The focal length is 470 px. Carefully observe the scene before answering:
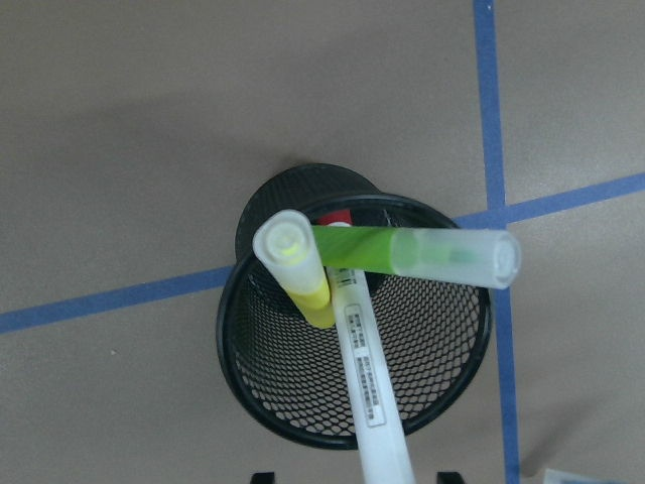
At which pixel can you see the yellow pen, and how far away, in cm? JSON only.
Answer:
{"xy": [299, 271], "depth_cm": 12.9}

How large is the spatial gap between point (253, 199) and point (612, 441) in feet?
0.942

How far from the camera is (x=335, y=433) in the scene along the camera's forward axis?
0.164 metres

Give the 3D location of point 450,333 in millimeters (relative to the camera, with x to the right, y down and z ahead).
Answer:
(49, 34, 179)

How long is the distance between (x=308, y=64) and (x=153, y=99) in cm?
7.1

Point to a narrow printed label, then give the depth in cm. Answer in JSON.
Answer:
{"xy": [365, 368], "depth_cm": 15.8}

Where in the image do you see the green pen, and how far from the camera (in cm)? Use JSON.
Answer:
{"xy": [403, 249], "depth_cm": 13.8}

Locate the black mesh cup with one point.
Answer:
(264, 404)

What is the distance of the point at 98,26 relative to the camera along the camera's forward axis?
0.196 m

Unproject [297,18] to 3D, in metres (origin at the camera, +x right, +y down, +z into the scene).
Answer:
(-0.011, -0.100, 0.207)

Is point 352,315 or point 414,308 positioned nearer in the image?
point 352,315

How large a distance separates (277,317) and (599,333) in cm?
20.1

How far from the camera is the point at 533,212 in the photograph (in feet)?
0.828

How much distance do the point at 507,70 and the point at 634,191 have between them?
0.340 ft

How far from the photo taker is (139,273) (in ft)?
0.751

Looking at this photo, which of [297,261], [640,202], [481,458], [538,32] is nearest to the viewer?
[297,261]

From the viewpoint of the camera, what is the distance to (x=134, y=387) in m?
0.245

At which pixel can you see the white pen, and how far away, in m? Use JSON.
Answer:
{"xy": [370, 388], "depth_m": 0.154}

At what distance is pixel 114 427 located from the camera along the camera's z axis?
250mm

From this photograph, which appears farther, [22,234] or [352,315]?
[22,234]

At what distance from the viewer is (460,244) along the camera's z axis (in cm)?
12.8

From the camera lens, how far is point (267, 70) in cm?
21.1
